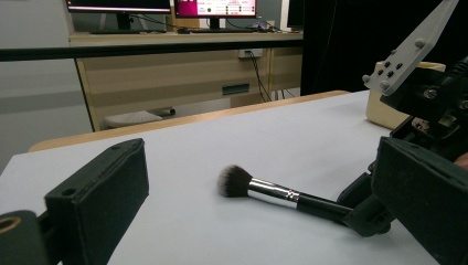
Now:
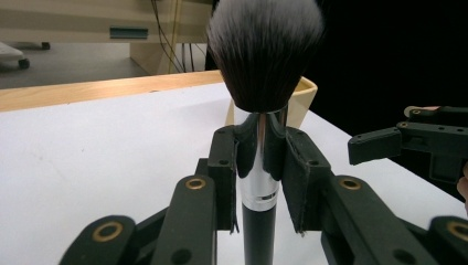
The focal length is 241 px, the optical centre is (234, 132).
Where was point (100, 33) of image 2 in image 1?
[217, 92]
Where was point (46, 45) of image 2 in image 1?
[173, 111]
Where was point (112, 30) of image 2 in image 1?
[224, 88]
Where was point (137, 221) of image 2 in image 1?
[336, 153]
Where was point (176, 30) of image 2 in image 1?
[270, 80]
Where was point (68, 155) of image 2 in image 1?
[275, 130]
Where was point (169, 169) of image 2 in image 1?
[339, 134]
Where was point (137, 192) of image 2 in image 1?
[327, 143]
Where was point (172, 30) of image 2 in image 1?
[268, 81]
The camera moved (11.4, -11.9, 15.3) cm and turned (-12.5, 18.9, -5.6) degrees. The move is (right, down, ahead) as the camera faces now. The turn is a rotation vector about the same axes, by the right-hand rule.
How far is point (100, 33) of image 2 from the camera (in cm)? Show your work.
In image 1: (217, 92)
Lens distortion: small
With the camera's turn undone = (217, 92) rotated by (12.5, -18.9, 5.6) degrees = (135, 23)
Shift in x = 135 - 100 = 35 px
Pixels from centre = 135 - 234 = -99 px
Depth = (focal length × move right - pixels from centre × move ahead) / shift = (241 × 11.4 - (-99) × 15.3) / 35 = (2747.4 - (-1514.7)) / 35 = 4262.1 / 35 = 121.8 cm
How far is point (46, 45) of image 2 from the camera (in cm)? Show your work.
In image 1: (173, 111)
Lens distortion: small
With the camera's turn undone = (173, 111) rotated by (12.5, -18.9, 5.6) degrees = (76, 36)
Shift in x = 76 - 46 = 30 px
Pixels from centre = 76 - 234 = -158 px
Depth = (focal length × move right - pixels from centre × move ahead) / shift = (241 × 11.4 - (-158) × 15.3) / 30 = (2747.4 - (-2417.4)) / 30 = 5164.8 / 30 = 172.2 cm
